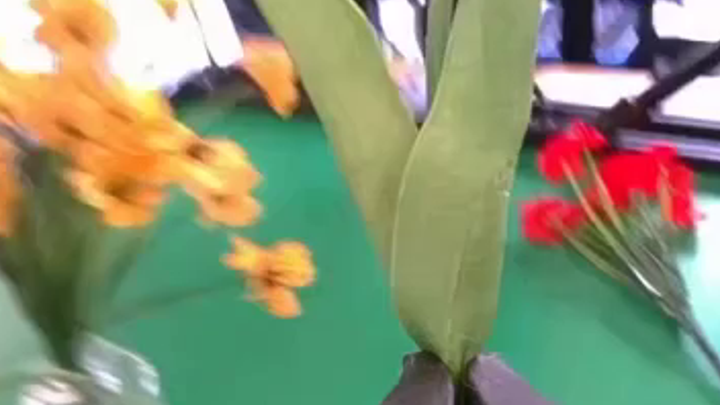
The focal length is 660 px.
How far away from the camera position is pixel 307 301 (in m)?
0.490

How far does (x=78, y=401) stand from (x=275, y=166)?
1.165ft

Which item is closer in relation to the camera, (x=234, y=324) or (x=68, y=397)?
(x=68, y=397)

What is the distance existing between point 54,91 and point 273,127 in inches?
18.97

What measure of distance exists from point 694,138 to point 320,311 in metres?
0.369

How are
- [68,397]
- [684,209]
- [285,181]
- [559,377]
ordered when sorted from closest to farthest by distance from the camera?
[68,397]
[559,377]
[684,209]
[285,181]

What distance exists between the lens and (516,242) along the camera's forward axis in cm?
51.5

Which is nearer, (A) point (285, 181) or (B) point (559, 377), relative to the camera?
(B) point (559, 377)

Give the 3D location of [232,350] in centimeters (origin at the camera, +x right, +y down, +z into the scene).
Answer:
(-8.9, 10.4, 45.8)

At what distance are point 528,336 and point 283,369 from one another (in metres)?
0.167

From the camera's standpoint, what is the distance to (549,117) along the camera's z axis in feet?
1.966

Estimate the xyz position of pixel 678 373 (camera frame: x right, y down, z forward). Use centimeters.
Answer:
(19.8, 10.6, 40.0)

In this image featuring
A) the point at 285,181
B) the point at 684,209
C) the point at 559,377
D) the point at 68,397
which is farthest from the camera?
the point at 285,181

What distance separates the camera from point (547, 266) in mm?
489

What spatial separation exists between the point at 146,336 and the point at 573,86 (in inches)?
17.74

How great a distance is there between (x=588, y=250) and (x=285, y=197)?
0.264m

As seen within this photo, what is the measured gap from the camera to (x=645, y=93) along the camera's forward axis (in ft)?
1.800

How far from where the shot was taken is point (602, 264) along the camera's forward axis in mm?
479

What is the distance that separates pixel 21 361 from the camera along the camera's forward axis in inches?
18.63

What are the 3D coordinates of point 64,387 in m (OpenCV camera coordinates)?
(-0.143, 0.089, 0.314)

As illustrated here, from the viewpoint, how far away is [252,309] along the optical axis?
1.602 feet

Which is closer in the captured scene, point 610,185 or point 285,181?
point 610,185

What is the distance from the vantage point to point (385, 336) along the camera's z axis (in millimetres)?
453
